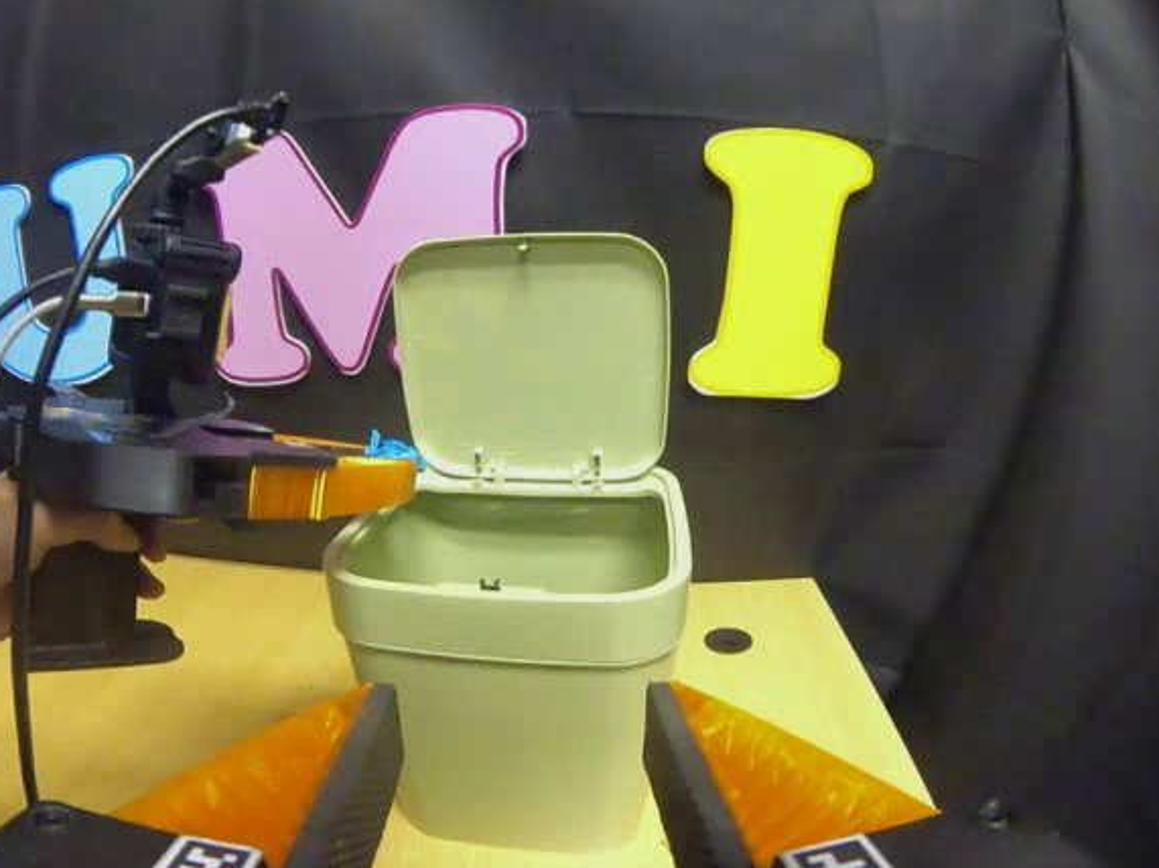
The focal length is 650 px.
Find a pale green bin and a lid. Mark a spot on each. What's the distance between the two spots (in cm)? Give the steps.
Pale green bin: at (555, 654), depth ≈ 27.1 cm
Lid: at (528, 309), depth ≈ 41.8 cm
Difference in the image plane ≈ 20.0 cm
Depth difference = 41.8 - 27.1 = 14.7 cm
Straight-line distance = √(difference in the image plane² + depth difference²) = √(20.0² + 14.7²) = 24.8 cm
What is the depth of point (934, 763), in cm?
56.7
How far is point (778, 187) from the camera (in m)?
0.510
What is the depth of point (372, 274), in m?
0.578
